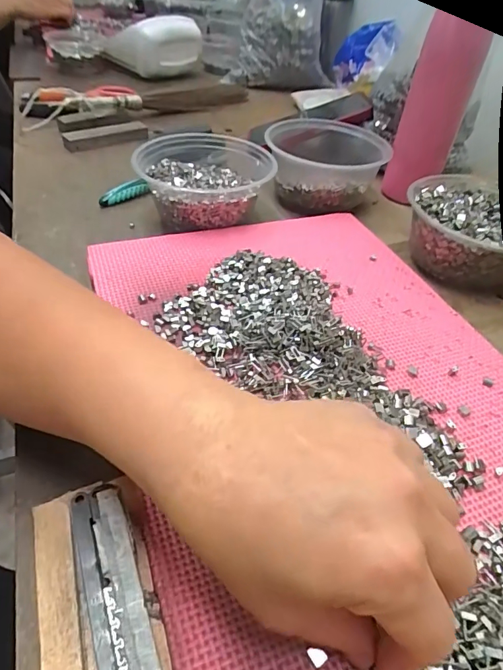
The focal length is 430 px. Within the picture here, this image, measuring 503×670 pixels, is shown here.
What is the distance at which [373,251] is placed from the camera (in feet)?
1.32

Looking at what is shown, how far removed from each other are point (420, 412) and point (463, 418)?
0.03 m

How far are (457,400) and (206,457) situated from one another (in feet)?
0.67

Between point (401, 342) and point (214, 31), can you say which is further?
point (214, 31)

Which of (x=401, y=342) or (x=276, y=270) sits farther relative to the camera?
(x=276, y=270)

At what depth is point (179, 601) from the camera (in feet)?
0.62

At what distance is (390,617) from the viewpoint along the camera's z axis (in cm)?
12.8

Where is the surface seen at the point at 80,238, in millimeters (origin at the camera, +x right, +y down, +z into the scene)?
(-165, -93, 416)

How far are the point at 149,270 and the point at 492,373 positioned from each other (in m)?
0.27

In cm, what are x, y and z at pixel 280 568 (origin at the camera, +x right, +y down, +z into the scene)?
(0.9, 7.1, 13.1)

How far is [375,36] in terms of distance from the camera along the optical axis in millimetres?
702

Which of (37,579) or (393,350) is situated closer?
(37,579)

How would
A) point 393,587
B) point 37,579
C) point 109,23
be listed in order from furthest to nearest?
point 109,23 → point 37,579 → point 393,587

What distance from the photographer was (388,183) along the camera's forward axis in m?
0.51

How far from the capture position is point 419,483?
141 mm

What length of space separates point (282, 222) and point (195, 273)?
128mm

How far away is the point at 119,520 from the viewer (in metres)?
0.19

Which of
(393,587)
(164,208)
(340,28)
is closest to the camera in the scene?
(393,587)

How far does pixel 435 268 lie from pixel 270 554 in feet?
1.07

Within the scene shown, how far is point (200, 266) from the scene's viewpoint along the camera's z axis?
0.36 meters

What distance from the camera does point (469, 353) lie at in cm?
31.4

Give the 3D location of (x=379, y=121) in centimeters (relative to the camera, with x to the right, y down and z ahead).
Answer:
(15.3, -25.6, 51.7)

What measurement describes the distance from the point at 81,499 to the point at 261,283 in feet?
0.67
